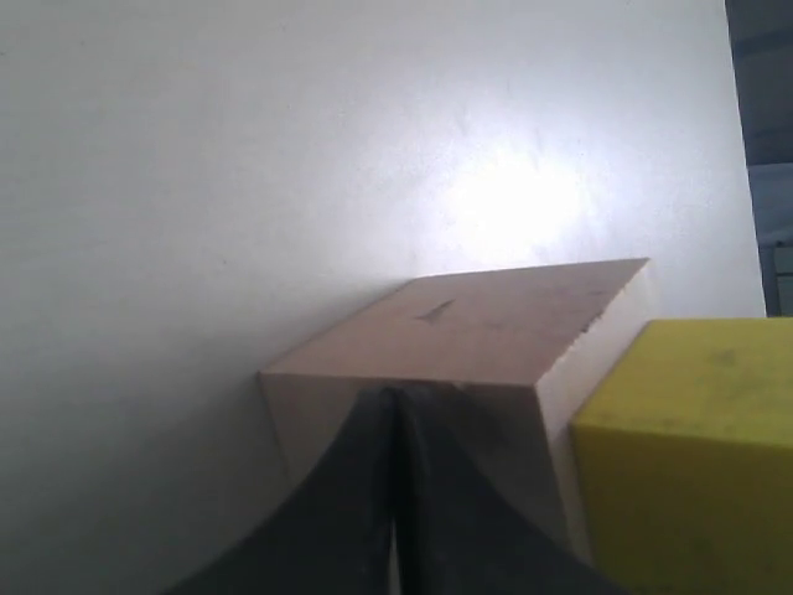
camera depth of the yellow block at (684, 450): 0.104 meters.
